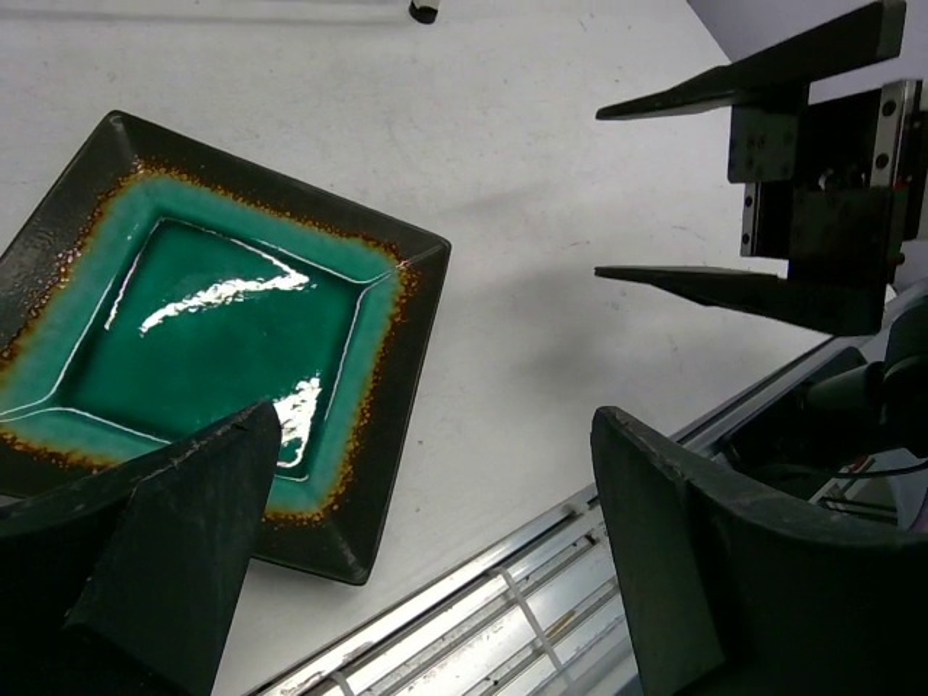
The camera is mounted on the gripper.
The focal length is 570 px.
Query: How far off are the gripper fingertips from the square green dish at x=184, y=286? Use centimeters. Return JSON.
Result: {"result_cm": 21.2}
